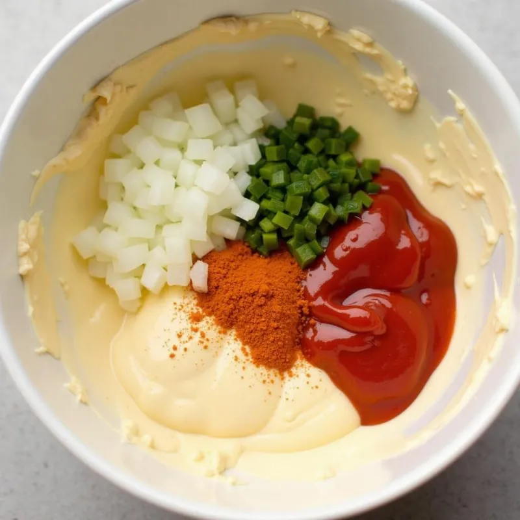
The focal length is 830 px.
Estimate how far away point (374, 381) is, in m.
0.238
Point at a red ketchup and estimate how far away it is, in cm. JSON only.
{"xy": [383, 301], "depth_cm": 23.9}
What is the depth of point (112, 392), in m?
0.235
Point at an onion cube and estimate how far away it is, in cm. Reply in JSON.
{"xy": [221, 101], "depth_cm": 24.4}
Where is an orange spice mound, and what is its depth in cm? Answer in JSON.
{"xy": [257, 302], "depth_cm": 23.3}
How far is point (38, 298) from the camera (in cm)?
22.3
